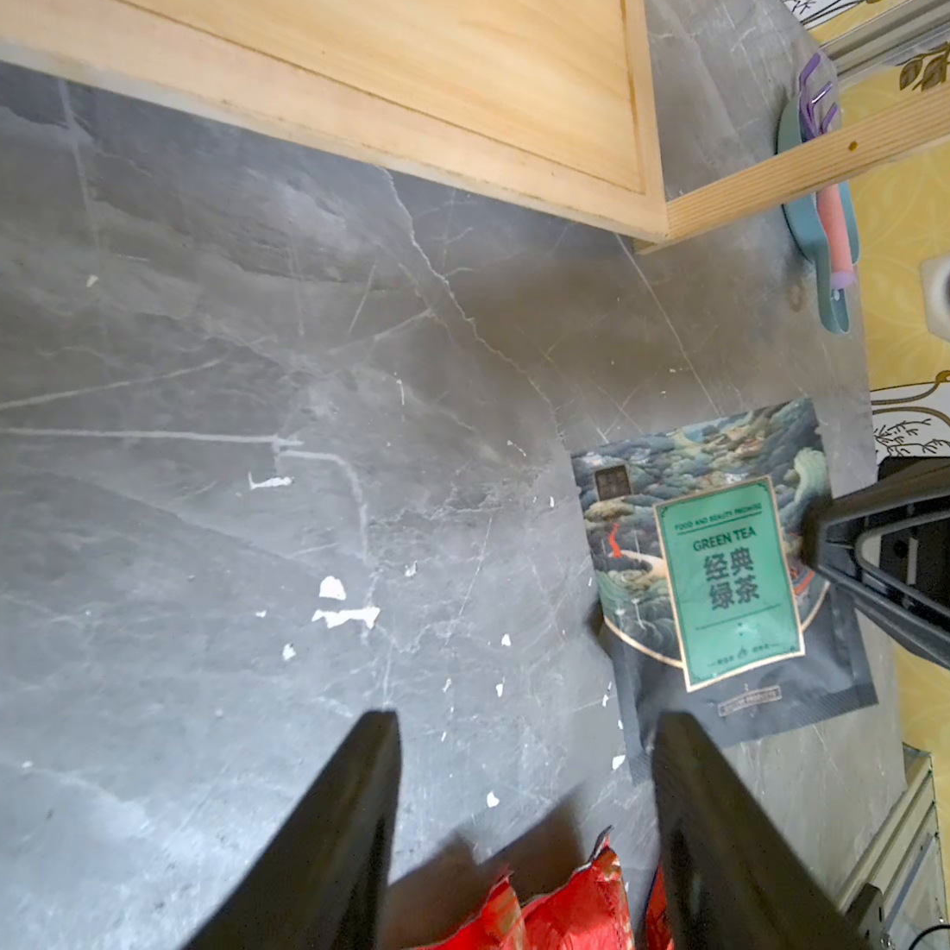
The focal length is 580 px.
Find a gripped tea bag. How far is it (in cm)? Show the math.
Pixel: (729, 581)
Edge pixels: (687, 425), (754, 738)
Size in pixels = √((754 - 687)² + (738 - 425)²) = 320 px
True size ≈ 8.8 cm
Distance = focal length × true size / size in pixels = 580 × 8.8 / 320 = 15.9 cm
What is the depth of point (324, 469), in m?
0.20
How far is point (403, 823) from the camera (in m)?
0.20
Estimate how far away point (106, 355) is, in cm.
15.6
